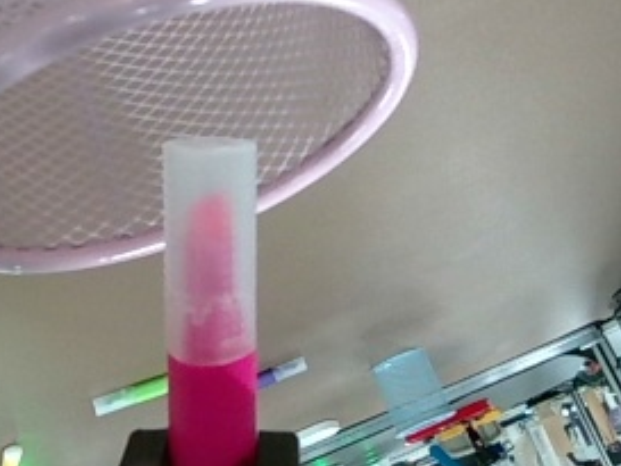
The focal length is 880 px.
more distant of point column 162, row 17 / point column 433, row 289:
point column 433, row 289
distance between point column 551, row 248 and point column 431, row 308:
15 cm
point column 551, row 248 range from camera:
94 cm
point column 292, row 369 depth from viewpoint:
99 cm
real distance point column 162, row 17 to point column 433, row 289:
81 cm
